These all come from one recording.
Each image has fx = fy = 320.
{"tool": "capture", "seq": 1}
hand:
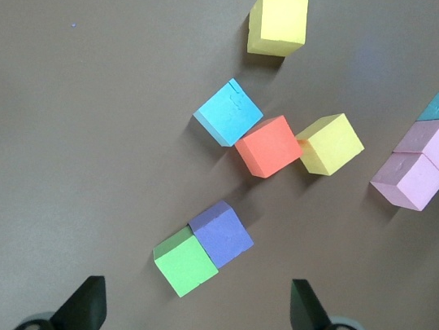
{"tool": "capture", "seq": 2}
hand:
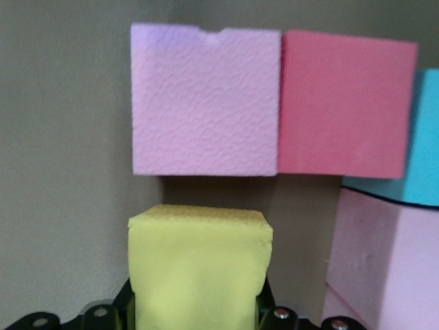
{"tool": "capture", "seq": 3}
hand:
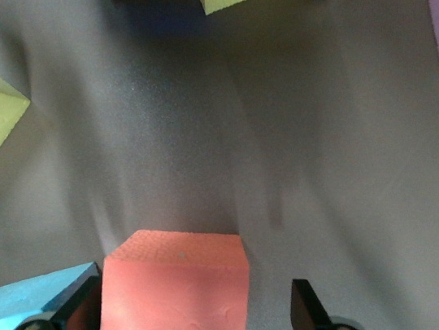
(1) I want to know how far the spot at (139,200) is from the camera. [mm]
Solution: 183
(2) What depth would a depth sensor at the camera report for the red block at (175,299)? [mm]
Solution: 125
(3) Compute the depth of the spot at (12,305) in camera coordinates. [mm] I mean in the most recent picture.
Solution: 141
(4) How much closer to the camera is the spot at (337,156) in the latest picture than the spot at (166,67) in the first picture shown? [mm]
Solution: 253
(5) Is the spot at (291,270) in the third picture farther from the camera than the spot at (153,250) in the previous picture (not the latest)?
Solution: yes
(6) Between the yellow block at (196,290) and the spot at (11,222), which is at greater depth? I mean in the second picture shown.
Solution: spot at (11,222)
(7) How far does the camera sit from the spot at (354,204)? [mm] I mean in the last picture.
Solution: 184
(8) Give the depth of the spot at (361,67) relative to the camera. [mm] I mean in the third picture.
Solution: 183
